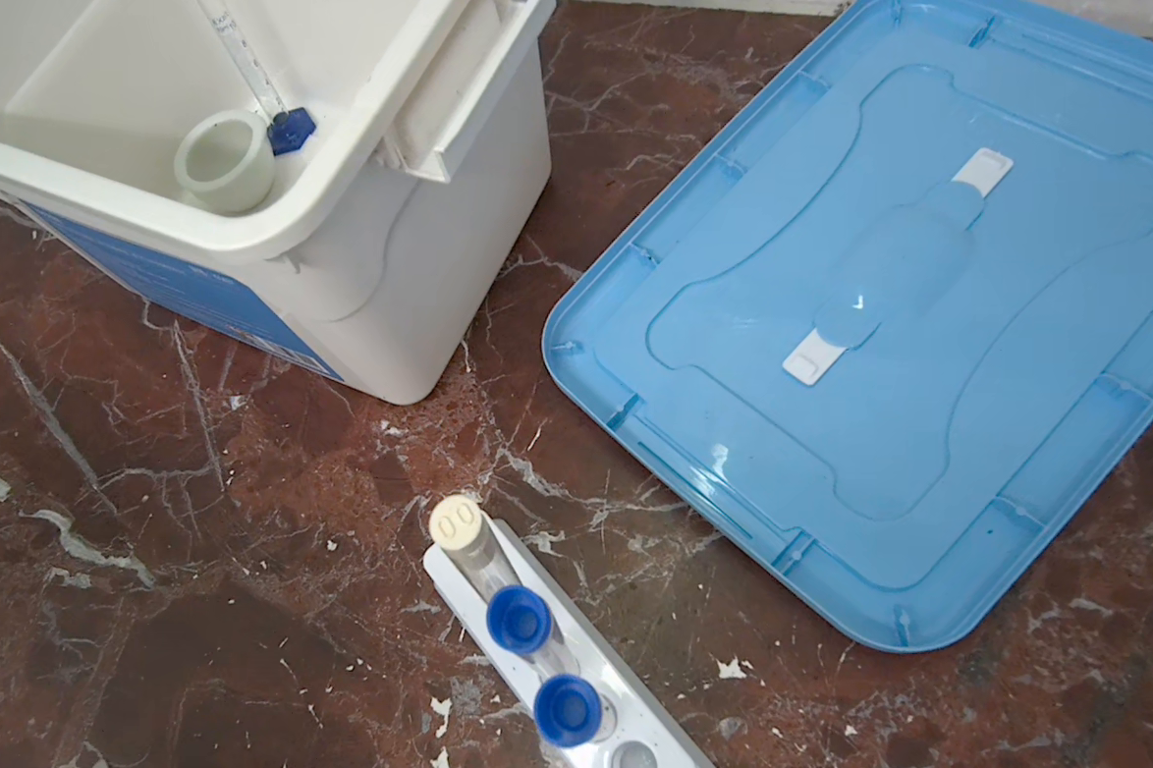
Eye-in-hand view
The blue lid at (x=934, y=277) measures 13.3 in across.
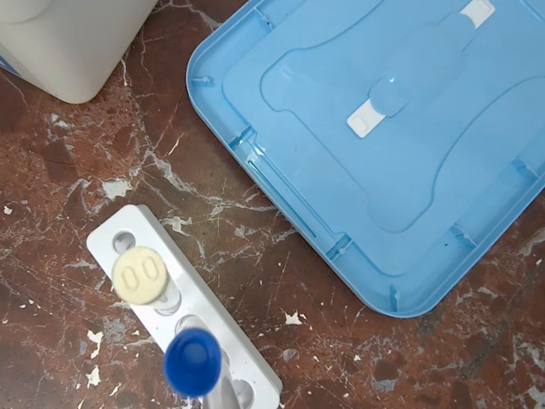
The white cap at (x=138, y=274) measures 0.6 in across.
